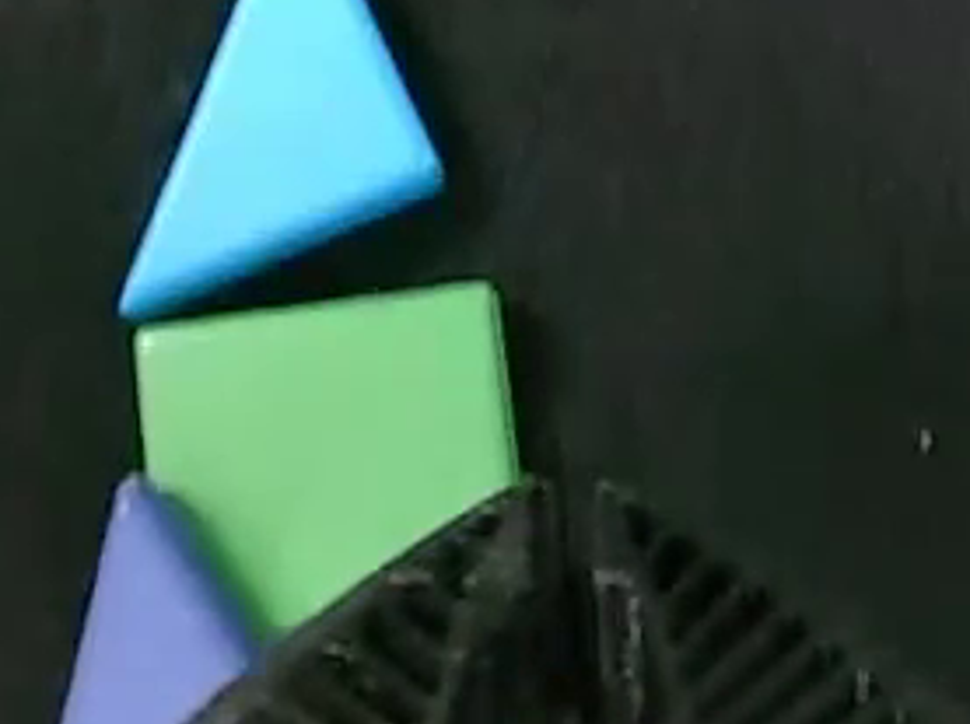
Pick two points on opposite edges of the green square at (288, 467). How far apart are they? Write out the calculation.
Physical span ~ 3.6 cm
Edge pixels: (156, 485), (517, 436)
Span in the image = sqrt((517 - 156)**2 + (485 - 436)**2) = 364 px
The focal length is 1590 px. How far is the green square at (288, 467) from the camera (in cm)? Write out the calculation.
Depth = focal length * physical span / span in the image = 1590 * 3.6 / 364 = 15.7 cm
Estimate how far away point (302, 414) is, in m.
0.159
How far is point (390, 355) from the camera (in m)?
0.159
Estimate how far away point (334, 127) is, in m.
0.160
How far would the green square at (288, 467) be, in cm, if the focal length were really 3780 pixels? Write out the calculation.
Depth = focal length * physical span / span in the image = 3780 * 3.6 / 364 = 37.4 cm
